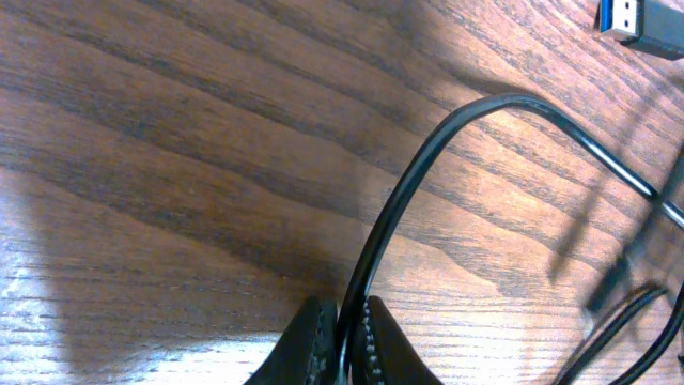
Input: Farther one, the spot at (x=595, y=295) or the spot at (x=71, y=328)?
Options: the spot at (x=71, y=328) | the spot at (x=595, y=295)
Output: the spot at (x=595, y=295)
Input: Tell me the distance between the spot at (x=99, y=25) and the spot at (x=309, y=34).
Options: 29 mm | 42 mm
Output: 42 mm
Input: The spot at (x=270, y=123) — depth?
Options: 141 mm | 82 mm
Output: 82 mm
